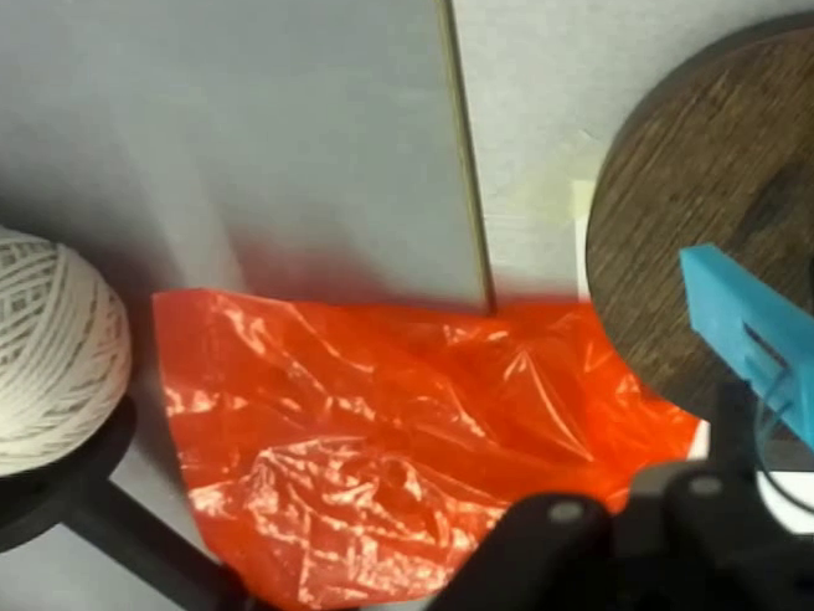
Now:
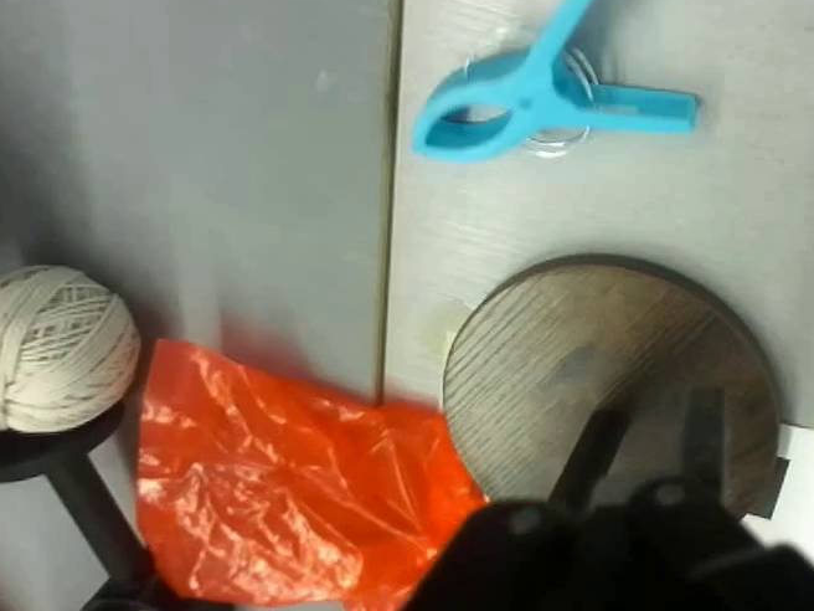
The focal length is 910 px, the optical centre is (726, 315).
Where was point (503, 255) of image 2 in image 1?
[639, 45]
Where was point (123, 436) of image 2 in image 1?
[147, 440]
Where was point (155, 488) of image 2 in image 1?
[215, 496]
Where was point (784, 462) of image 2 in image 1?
out of view
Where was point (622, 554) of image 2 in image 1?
on the gripper
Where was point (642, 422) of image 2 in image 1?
out of view
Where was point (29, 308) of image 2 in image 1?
out of view
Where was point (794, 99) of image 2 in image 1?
out of view
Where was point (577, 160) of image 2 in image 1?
out of view
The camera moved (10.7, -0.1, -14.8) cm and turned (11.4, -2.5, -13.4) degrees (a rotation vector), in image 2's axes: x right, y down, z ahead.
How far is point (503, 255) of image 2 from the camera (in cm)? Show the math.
In image 1: (639, 45)
Lens distortion: small
With the camera's turn undone = (639, 45) rotated by (-11.4, 2.5, 13.4) degrees = (723, 225)
Disparity in x = 723 - 503 = 220 px
Pixels from centre = 723 - 726 = -3 px
Depth = (focal length * move right - pixels from centre * move ahead) / disparity = (910 * 10.7 - (-3) * (-14.8)) / 220 = (9737 - 44.4) / 220 = 9692.6 / 220 = 44.1 cm
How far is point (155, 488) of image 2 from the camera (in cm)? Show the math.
In image 1: (215, 496)
Lens distortion: small
With the camera's turn undone = (215, 496) rotated by (-11.4, 2.5, 13.4) degrees = (194, 560)
Disparity in y = 560 - 488 = 72 px
Pixels from centre = 560 - 315 = 245 px
Depth = (focal length * move down - pixels from centre * move ahead) / disparity = (910 * (-0.1) - 245 * (-14.8)) / 72 = (-91 - (-3626)) / 72 = 3535 / 72 = 49.1 cm
